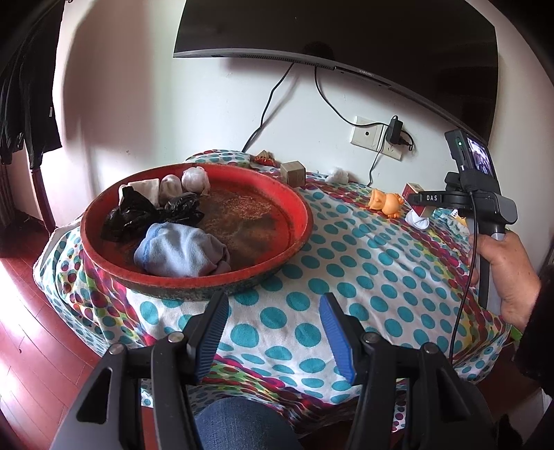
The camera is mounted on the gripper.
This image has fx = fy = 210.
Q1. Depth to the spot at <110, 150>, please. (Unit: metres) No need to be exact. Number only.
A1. 0.60

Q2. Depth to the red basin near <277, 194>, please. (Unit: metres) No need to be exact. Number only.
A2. 0.38

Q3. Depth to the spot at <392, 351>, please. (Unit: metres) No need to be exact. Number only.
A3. 0.06

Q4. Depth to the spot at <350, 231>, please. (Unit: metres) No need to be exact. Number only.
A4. 0.35

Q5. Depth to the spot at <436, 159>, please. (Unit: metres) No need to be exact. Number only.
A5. 0.51

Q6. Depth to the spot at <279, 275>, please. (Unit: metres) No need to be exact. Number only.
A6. 0.24

